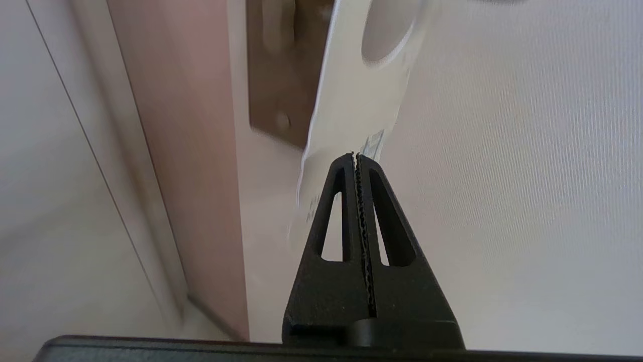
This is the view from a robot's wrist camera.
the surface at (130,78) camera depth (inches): 21.9
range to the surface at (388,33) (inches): 8.0
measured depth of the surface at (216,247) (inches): 28.5
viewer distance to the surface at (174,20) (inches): 16.3
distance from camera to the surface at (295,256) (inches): 15.2
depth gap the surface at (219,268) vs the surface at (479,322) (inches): 18.8
